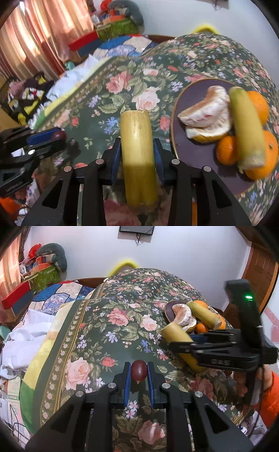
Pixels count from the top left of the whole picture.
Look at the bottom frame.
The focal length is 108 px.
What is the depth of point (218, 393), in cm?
14.2
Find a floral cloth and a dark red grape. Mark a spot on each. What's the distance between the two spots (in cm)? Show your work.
Floral cloth: at (104, 334), depth: about 19.4 cm
Dark red grape: at (138, 373), depth: about 10.5 cm
Offset across the image: about 7.8 cm
Depth offset = 19.4 - 10.5 = 8.9 cm
Straight-line distance = sqrt(offset across the image^2 + depth offset^2) = sqrt(7.8^2 + 8.9^2) = 11.8 cm
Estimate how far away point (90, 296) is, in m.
0.45
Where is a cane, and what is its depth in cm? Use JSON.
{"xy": [176, 335], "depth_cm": 17.9}
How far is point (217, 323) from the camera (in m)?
0.20
